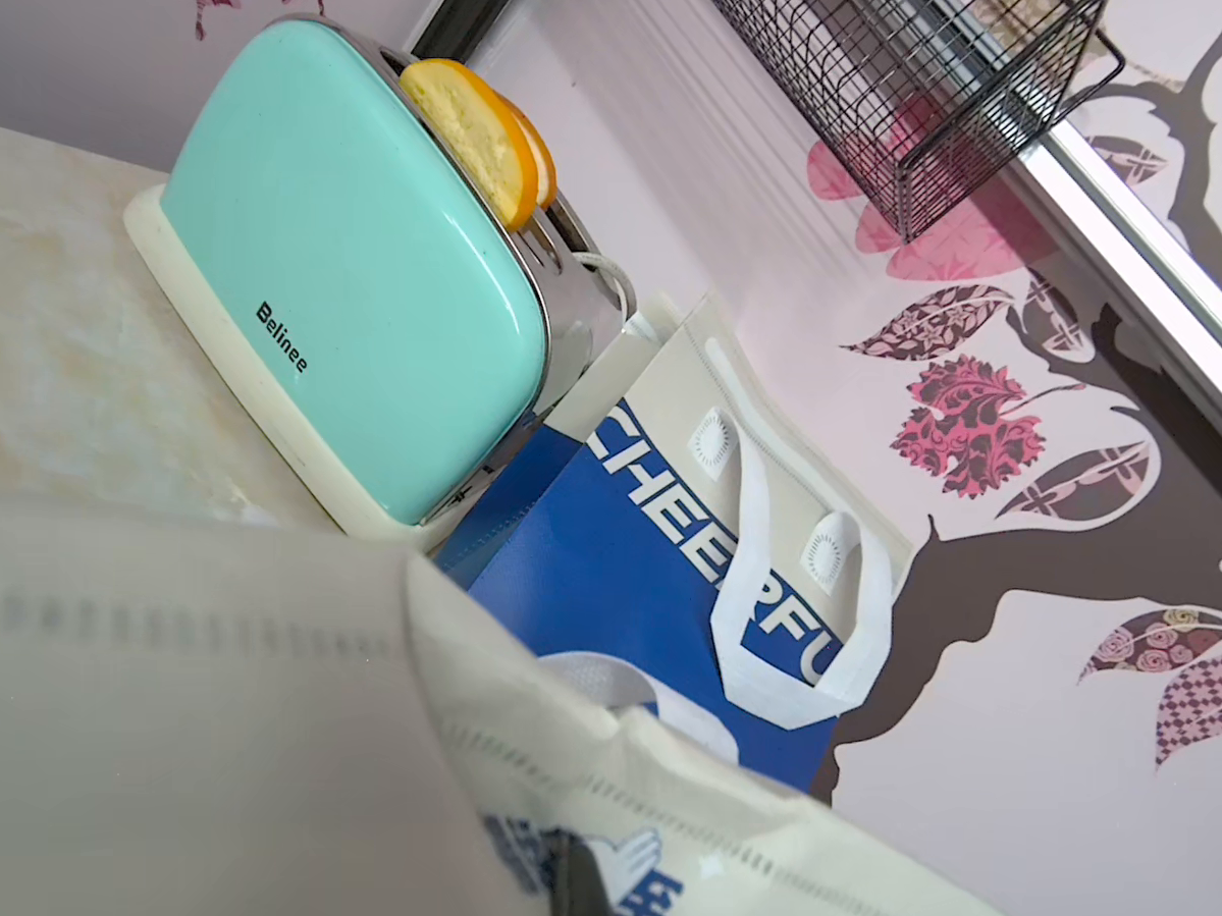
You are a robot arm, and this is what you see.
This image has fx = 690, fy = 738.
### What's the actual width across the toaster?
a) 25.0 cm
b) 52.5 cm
a

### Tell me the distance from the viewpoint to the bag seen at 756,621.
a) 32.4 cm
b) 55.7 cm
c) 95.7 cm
a

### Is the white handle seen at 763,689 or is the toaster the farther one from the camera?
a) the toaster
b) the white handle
a

